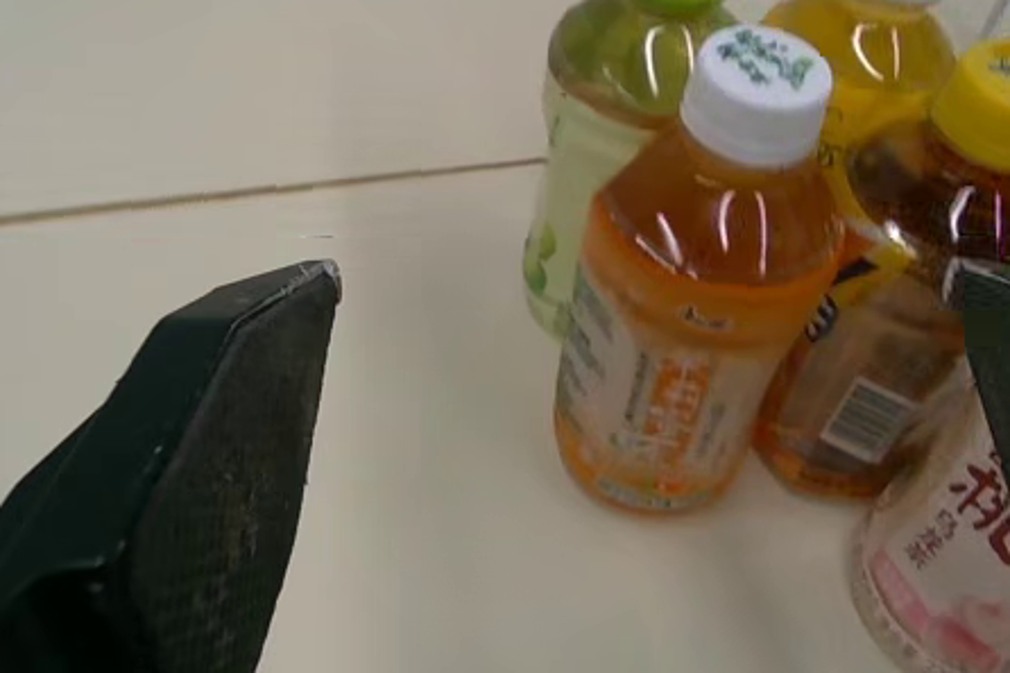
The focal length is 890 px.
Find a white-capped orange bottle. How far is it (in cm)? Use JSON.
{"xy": [691, 316], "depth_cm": 20.4}
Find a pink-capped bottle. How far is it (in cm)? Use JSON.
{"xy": [974, 565], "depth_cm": 21.0}
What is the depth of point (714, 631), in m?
0.260
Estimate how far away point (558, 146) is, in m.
0.264
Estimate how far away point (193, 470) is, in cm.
6.3
